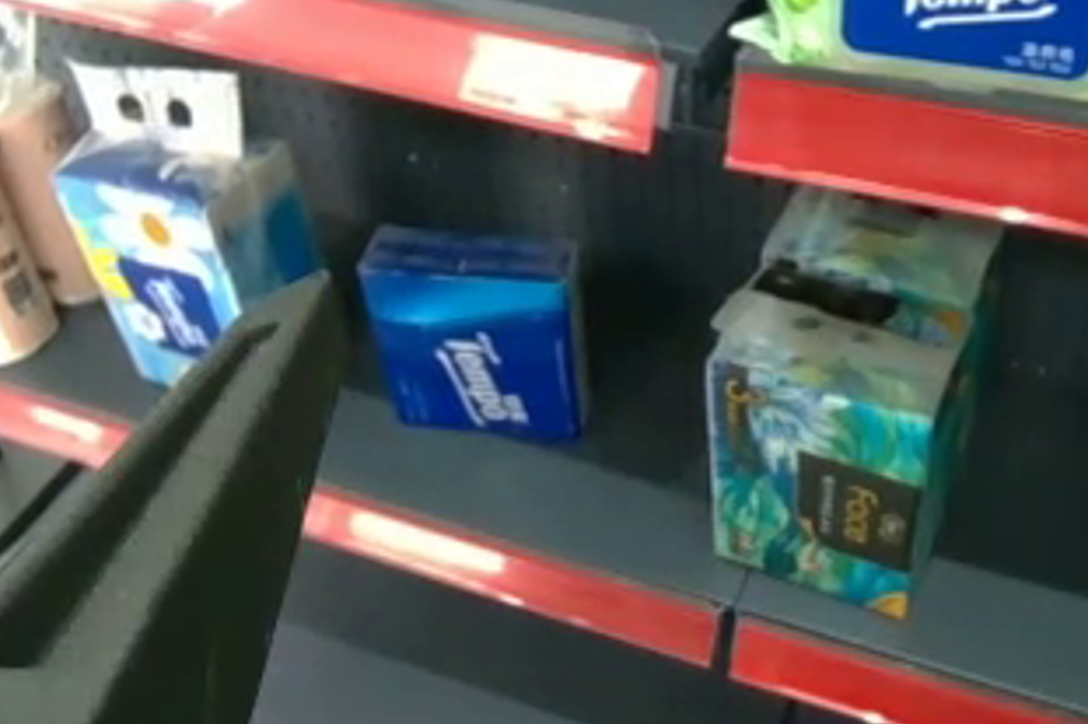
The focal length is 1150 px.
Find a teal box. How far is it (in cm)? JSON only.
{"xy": [194, 225], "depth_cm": 77.6}
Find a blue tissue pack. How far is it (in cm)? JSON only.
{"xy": [474, 295], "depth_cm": 77.3}
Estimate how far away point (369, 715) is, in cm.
112.3
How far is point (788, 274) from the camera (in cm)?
67.7
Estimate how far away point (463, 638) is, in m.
1.177
